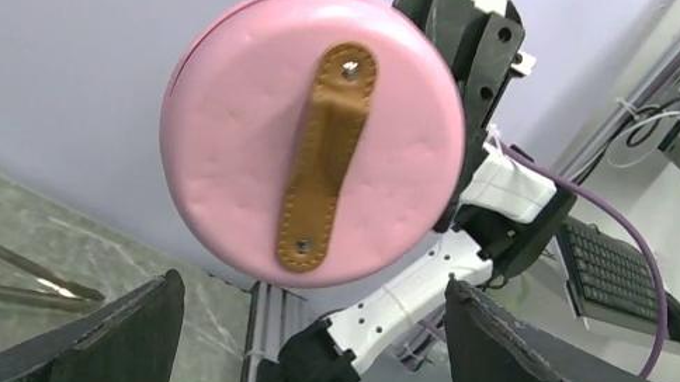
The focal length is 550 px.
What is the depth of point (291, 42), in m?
0.168
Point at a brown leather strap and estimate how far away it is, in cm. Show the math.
Location: (346, 72)
Opposite edges: (294, 271), (355, 43)
Size in the image = sqrt((355 - 294)^2 + (271 - 43)^2) = 236 px
Physical size ≈ 8.0 cm
Depth = focal length * physical size / size in the image = 550 * 8.0 / 236 = 18.6 cm
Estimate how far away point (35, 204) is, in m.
0.751
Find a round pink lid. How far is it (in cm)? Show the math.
Location: (238, 90)
Opposite edges: (199, 238), (423, 36)
Size in the image = sqrt((423 - 199)^2 + (238 - 36)^2) = 302 px
Physical size ≈ 10.1 cm
Depth = focal length * physical size / size in the image = 550 * 10.1 / 302 = 18.4 cm
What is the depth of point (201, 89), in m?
0.169
